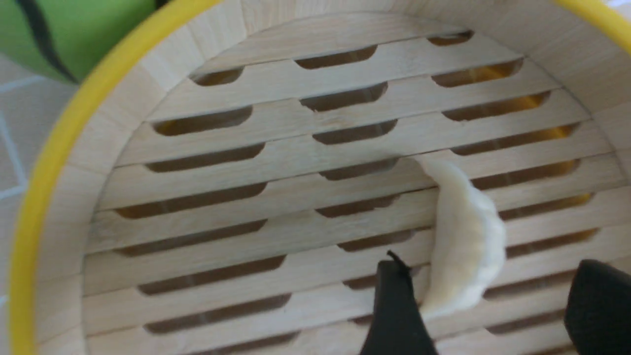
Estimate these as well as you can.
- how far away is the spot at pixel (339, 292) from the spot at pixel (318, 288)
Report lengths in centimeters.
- About 0.7 cm.
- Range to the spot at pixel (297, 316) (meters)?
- About 0.150 m.
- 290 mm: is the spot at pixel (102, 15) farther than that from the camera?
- No.
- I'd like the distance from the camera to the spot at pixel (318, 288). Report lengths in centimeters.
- About 15.1 cm.
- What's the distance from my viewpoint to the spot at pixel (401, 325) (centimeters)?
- About 8.2 cm.
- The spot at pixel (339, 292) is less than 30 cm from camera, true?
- Yes.
